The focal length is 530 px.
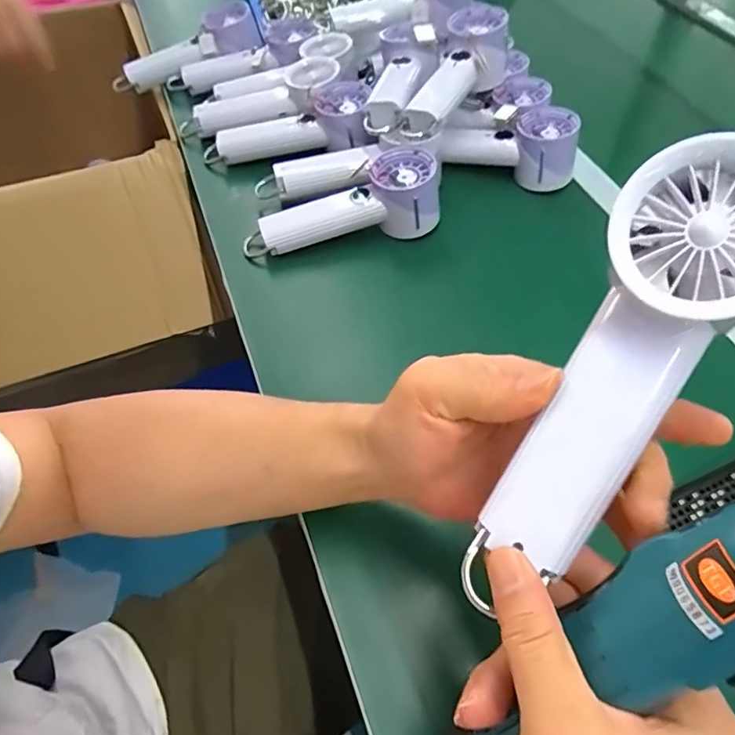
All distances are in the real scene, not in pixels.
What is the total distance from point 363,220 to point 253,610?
1.203ft

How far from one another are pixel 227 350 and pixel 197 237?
14.5 cm

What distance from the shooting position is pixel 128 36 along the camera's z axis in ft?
3.096

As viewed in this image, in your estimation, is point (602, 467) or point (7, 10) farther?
point (7, 10)

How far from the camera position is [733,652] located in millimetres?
148

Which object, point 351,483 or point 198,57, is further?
point 198,57

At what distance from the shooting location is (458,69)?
54.8cm

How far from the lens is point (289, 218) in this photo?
522 mm

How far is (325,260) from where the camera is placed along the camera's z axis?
54.5 centimetres

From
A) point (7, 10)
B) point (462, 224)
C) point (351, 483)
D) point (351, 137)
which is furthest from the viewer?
point (7, 10)

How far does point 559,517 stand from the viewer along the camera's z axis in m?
0.201

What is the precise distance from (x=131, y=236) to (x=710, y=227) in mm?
640

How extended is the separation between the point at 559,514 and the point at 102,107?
82.2cm

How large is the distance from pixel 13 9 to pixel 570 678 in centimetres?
110.6

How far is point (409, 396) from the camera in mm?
243

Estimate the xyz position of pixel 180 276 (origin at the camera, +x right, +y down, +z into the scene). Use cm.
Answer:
(-23.2, -11.2, 68.5)

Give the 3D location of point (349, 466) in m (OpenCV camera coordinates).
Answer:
(-0.009, 0.055, 0.288)

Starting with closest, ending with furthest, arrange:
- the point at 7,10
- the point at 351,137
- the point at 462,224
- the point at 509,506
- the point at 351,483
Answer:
the point at 509,506 → the point at 351,483 → the point at 351,137 → the point at 462,224 → the point at 7,10

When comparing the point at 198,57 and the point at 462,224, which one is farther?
the point at 198,57

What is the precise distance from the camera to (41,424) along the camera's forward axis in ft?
1.163

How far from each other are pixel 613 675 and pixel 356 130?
541mm

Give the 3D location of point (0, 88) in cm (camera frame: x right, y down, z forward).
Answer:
(-51.7, -39.4, 80.1)

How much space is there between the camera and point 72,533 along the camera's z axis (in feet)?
1.212
